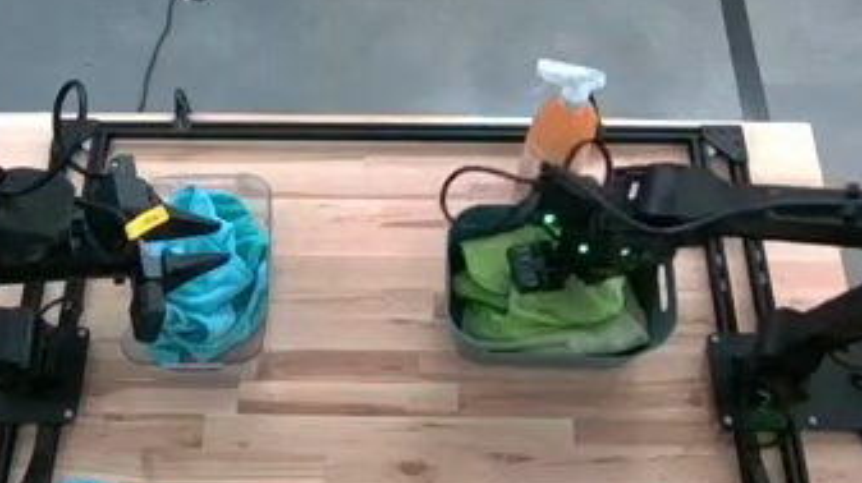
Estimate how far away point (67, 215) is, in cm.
71.7
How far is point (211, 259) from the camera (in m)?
0.77
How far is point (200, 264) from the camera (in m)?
0.77
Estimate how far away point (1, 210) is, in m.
0.62
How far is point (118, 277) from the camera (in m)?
0.75
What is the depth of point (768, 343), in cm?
89.7
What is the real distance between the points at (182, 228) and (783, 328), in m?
0.66
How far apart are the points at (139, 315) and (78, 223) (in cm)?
10.2
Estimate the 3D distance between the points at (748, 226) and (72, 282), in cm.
60.7
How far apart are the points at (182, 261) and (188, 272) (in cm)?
2.1
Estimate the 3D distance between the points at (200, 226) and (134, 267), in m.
0.08
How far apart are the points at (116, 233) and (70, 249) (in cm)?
4.6
